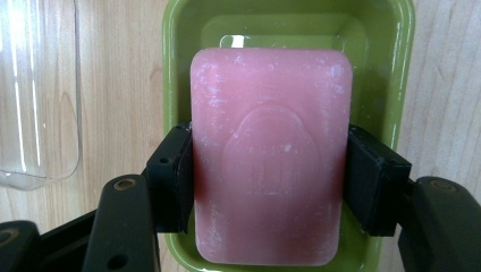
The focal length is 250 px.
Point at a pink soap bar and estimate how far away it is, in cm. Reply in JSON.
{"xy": [271, 93], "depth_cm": 7.3}
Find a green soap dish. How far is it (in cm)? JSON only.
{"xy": [364, 28], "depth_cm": 9.6}
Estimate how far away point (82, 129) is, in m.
0.153
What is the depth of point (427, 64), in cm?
11.3
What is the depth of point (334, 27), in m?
0.103
